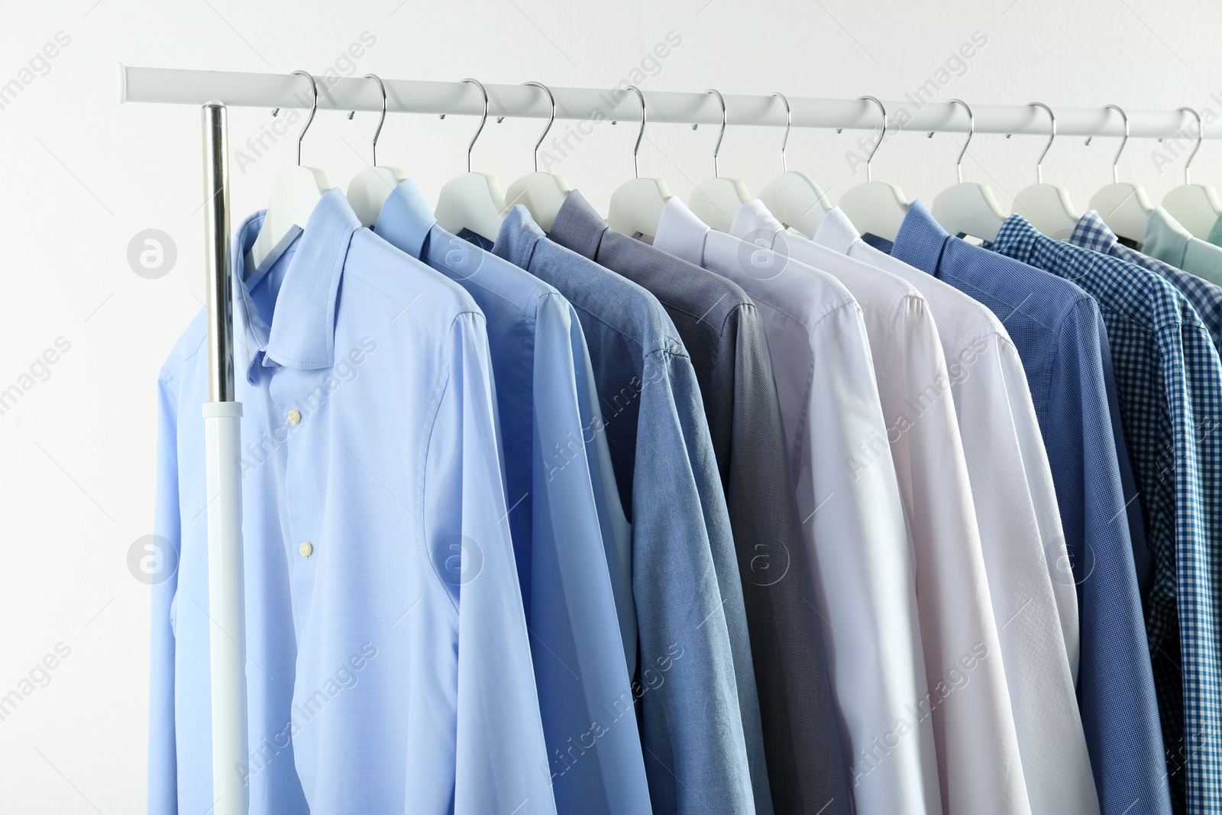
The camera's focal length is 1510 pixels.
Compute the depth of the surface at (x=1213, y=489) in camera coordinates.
91.5 cm
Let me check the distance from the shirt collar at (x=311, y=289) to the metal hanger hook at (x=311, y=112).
11.4 cm
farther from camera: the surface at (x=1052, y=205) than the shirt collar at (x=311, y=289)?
Yes
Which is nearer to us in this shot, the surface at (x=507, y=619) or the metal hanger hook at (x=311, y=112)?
The surface at (x=507, y=619)
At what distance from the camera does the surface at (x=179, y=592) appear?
99.1 cm
